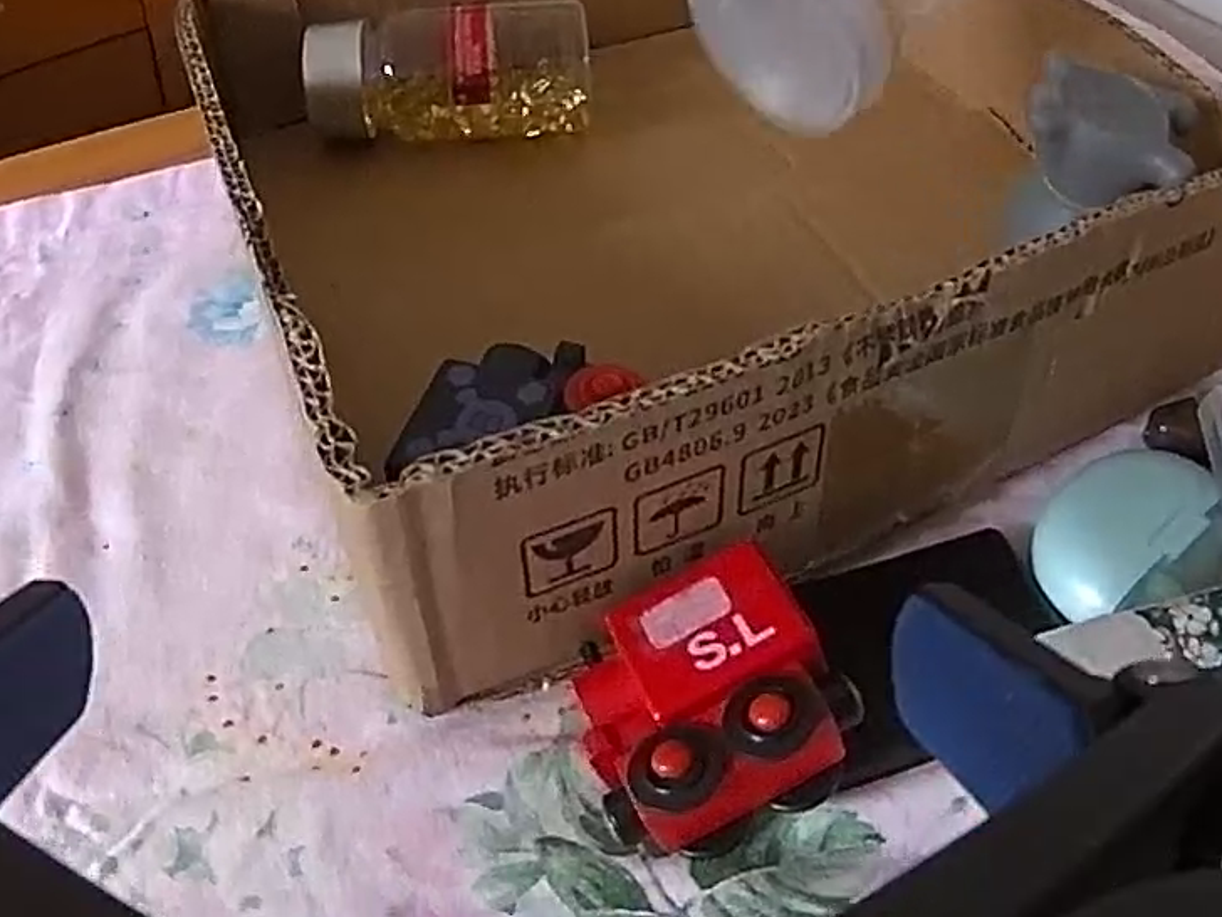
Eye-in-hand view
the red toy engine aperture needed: 5 centimetres
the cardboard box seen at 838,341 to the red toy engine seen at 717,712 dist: 8 centimetres
